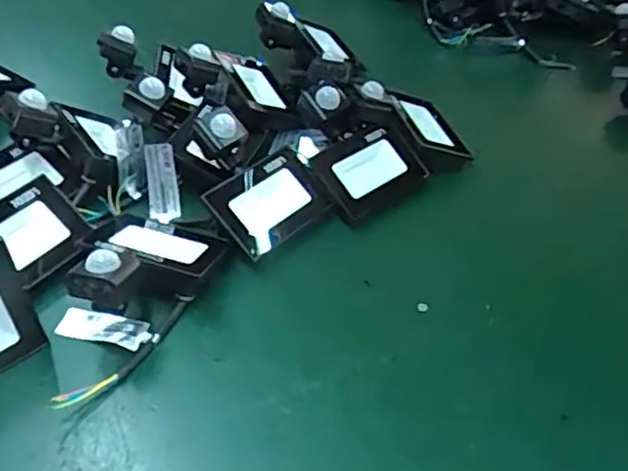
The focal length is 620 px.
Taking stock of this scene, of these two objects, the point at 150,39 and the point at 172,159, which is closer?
the point at 172,159

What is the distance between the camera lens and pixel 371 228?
59.1 centimetres

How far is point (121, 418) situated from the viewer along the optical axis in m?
0.442

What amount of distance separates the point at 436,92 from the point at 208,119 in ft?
1.465

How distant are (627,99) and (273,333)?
512 mm

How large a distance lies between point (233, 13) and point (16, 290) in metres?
0.658

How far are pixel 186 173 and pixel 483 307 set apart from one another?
0.291 metres

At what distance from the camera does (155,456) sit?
1.398ft

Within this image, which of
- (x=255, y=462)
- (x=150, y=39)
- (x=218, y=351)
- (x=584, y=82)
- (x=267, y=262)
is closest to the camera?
(x=255, y=462)

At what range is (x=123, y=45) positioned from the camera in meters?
0.646

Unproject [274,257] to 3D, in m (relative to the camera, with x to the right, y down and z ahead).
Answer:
(-0.035, 0.020, 0.555)

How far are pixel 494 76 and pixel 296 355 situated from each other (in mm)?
534

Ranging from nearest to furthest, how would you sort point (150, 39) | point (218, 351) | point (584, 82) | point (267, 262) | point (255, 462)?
1. point (255, 462)
2. point (218, 351)
3. point (267, 262)
4. point (584, 82)
5. point (150, 39)

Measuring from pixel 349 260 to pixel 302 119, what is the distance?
181 millimetres

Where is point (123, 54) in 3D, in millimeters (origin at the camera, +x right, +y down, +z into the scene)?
(-199, -190, 653)

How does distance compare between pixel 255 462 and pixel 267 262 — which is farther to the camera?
pixel 267 262

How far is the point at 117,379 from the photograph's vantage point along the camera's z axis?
45.8 cm

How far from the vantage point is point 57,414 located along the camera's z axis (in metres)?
0.444

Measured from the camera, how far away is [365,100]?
0.608 meters

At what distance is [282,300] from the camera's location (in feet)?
1.721

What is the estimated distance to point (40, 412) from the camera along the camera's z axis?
1.470 feet

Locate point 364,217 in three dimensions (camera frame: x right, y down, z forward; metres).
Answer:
(0.048, -0.017, 0.590)

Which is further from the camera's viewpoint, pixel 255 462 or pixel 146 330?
pixel 146 330
